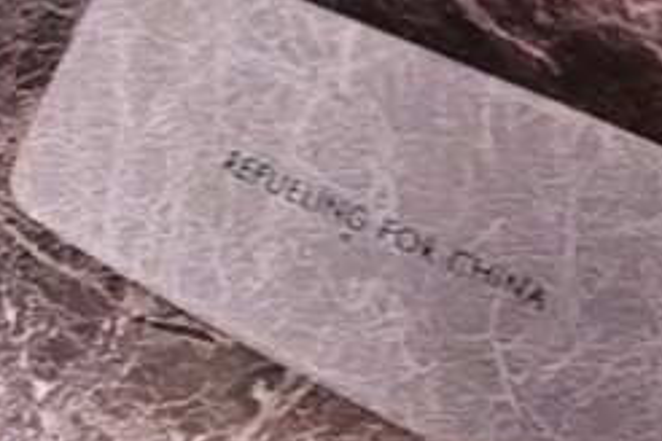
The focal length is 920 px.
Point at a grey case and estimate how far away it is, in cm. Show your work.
Location: (571, 302)
Edge pixels: (345, 395), (486, 76)
Apparent size = sqrt((486 - 345)^2 + (395 - 76)^2) = 349 px
True size ≈ 6.4 cm
Depth = focal length * true size / apparent size = 920 * 6.4 / 349 = 16.9 cm
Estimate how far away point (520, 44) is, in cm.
20.7
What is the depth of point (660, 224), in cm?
15.9
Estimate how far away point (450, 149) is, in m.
0.168
